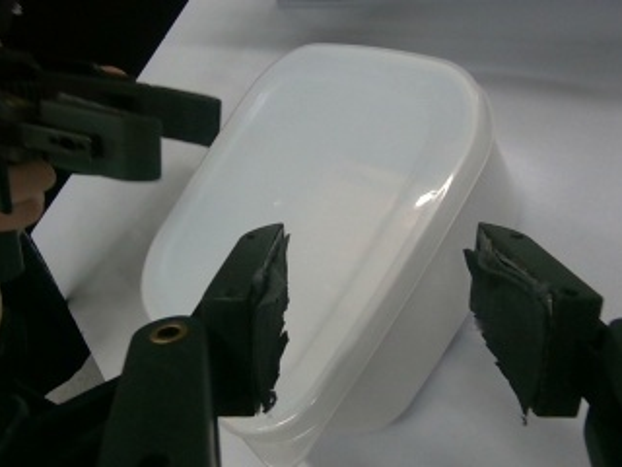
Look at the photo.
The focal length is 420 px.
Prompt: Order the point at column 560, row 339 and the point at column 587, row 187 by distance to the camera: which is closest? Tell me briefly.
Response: Looks like the point at column 560, row 339.

